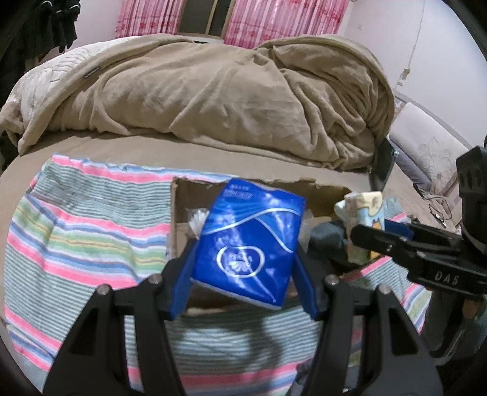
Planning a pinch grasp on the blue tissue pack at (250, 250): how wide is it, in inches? 2.2
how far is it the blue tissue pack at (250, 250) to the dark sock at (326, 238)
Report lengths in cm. 13.9
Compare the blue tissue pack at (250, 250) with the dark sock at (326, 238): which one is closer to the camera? blue tissue pack
